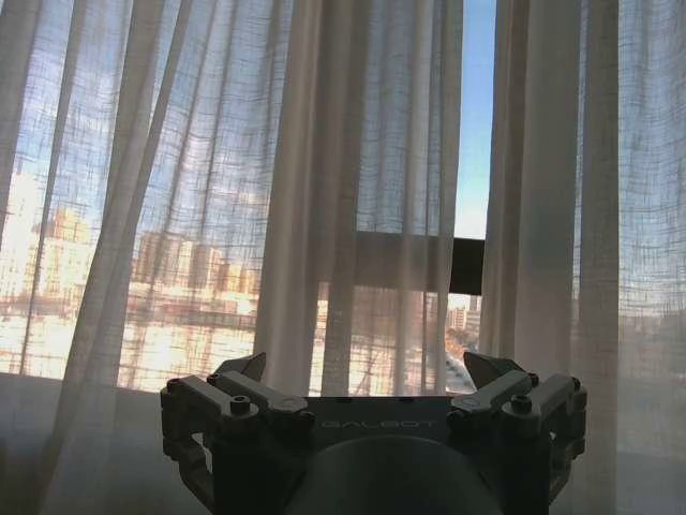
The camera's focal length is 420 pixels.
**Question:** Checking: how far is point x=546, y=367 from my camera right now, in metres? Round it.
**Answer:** Around 0.56 meters.

